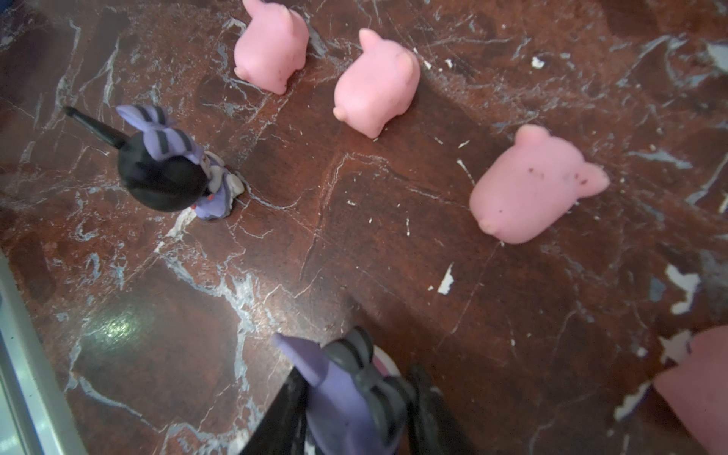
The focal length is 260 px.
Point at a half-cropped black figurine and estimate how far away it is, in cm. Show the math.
Pixel: (175, 176)
Edges: (124, 186), (175, 128)
Size in pixels = sqrt((175 - 124)^2 + (186 - 128)^2) = 77 px
Physical size: about 3.1 cm
Depth = focal length * physical size / size in pixels = 260 * 3.1 / 77 = 10.5 cm
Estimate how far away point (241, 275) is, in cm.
13.3
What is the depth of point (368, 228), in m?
0.13
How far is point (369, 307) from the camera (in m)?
0.12
